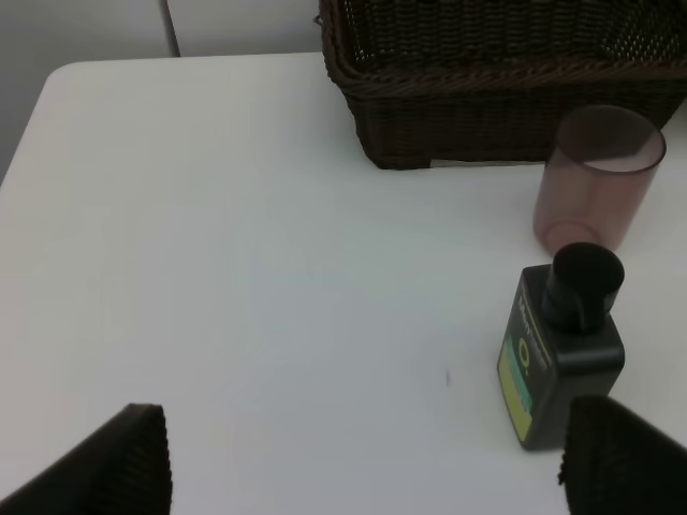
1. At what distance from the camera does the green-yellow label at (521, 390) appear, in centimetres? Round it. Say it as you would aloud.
Thirty-seven centimetres.
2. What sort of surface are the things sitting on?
They are on a plain, smooth white tabletop.
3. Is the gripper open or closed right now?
The gripper is open, with its two dark fingers spread wide apart.
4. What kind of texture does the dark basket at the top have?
Woven
